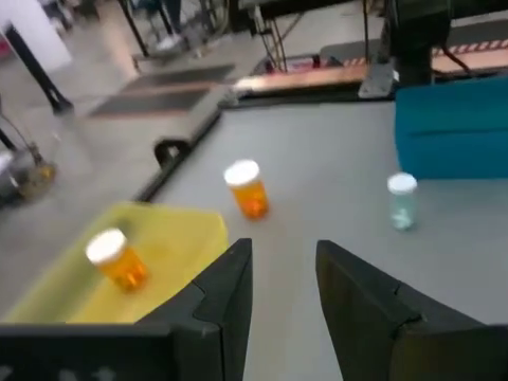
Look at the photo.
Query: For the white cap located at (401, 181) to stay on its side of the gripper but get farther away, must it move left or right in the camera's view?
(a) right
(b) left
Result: (a) right
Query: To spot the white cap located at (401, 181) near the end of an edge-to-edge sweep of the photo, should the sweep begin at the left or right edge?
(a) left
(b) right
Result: (a) left
